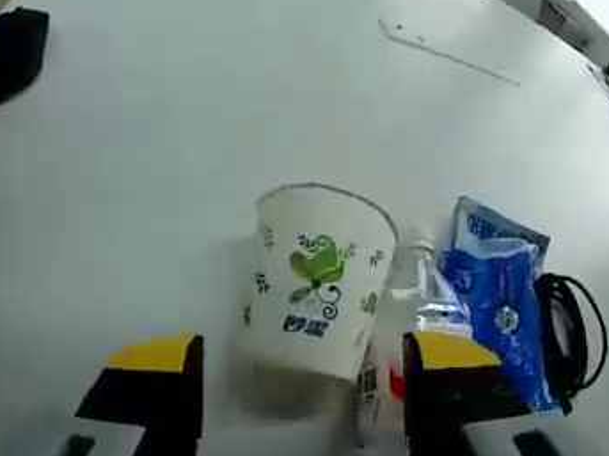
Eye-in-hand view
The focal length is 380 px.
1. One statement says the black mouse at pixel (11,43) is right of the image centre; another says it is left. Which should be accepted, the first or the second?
the second
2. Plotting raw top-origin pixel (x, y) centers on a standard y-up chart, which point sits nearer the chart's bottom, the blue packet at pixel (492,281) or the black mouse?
the black mouse
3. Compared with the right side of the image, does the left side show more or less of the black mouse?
more
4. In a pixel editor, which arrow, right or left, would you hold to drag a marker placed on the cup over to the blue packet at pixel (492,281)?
right
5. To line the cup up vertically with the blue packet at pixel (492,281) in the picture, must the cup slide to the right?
yes
